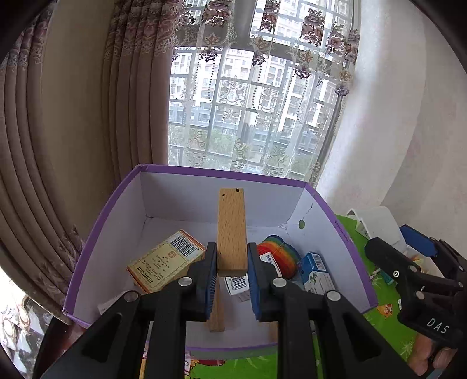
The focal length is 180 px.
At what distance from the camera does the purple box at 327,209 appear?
24.7 cm
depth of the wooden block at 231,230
12.0 cm
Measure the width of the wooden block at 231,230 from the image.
1.9 cm
